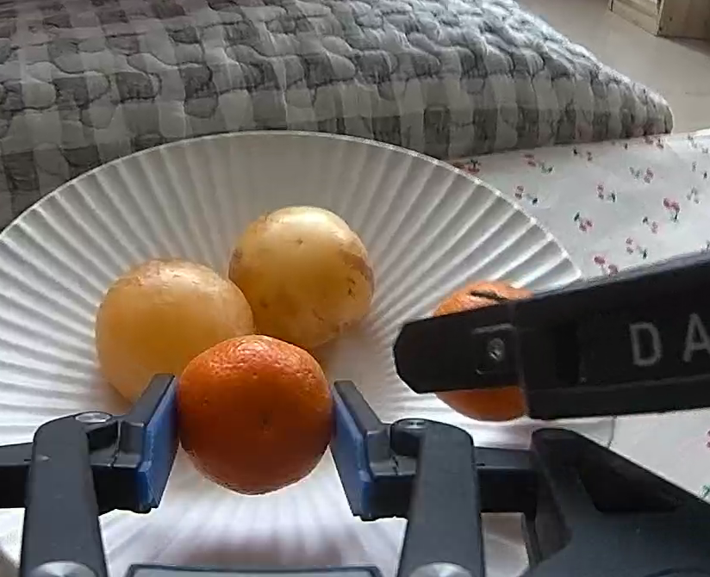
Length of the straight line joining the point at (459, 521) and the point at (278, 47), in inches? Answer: 10.9
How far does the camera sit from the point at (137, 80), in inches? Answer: 10.9
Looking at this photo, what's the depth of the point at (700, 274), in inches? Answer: 2.8
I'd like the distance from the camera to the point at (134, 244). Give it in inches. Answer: 9.2
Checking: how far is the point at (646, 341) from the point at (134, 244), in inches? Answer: 7.8
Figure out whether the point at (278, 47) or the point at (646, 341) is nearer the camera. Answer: point at (646, 341)
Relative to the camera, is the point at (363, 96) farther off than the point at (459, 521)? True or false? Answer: True.
